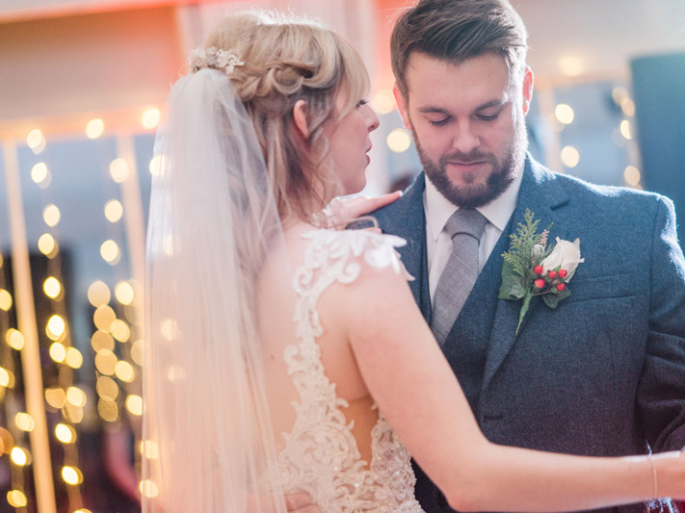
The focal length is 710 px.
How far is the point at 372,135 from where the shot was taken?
493 cm

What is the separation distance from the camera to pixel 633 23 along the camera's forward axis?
16.1 ft

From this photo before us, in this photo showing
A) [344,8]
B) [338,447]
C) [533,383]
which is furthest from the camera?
[344,8]

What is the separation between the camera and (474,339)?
1.83 metres

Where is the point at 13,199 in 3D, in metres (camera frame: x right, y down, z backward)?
(-2.35, -0.41, -5.10)

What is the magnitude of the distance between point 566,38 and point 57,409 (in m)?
4.40

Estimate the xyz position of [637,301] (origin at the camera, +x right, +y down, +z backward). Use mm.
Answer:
(754, 116, -1795)

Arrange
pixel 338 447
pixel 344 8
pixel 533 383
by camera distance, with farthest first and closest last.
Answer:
pixel 344 8, pixel 533 383, pixel 338 447

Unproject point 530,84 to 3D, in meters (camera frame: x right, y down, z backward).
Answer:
(0.56, -0.52, -2.11)

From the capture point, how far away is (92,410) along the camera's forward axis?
192 inches

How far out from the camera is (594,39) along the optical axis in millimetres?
4948

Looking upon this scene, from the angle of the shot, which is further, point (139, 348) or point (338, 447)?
point (139, 348)

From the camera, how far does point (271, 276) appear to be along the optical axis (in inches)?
58.5

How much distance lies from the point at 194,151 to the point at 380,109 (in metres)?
3.58

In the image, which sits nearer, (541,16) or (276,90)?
(276,90)

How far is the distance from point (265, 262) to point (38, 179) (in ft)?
13.6

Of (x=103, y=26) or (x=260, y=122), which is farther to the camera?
(x=103, y=26)

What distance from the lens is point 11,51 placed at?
16.7 ft

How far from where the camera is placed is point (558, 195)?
1974 mm

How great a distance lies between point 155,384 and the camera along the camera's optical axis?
1.63 m

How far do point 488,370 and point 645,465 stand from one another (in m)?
0.50

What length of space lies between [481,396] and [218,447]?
69 cm

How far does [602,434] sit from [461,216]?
27.0 inches
